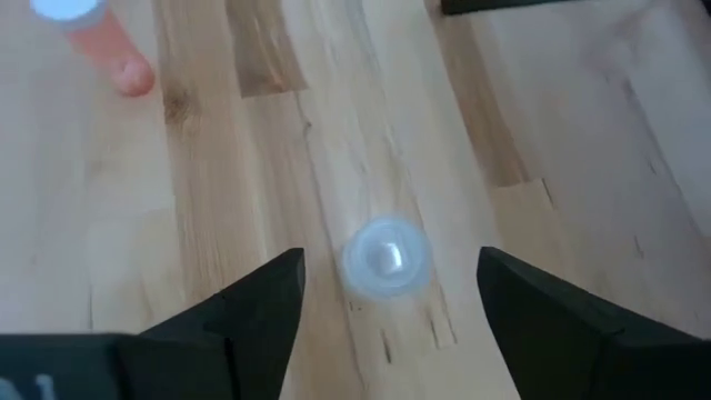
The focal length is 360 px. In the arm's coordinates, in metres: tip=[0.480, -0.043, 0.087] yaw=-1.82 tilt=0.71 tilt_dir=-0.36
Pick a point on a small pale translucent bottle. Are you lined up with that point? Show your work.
Small pale translucent bottle: at (386, 265)
Where the gripper would land if lowered vertically: (364, 292)
Error right in the image ≈ 0.012 m
Error up in the image ≈ 0.014 m
Image right, in the arm's axes = (cos(yaw), sin(yaw)) = (cos(-1.82), sin(-1.82)) = (-0.247, -0.969)
Image up, in the arm's axes = (-sin(yaw), cos(yaw)) = (0.969, -0.247)
Move = error right × image right + error up × image up = 0.012 × (-0.247, -0.969) + 0.014 × (0.969, -0.247) = (0.011, -0.015) m
New position = tip + move = (0.480, -0.043) + (0.011, -0.015) = (0.491, -0.058) m
Distance to move = √(0.011² + (-0.015)²) = 0.019 m
Lined up (within 0.02 m)? 0.019 < 0.02, so yes
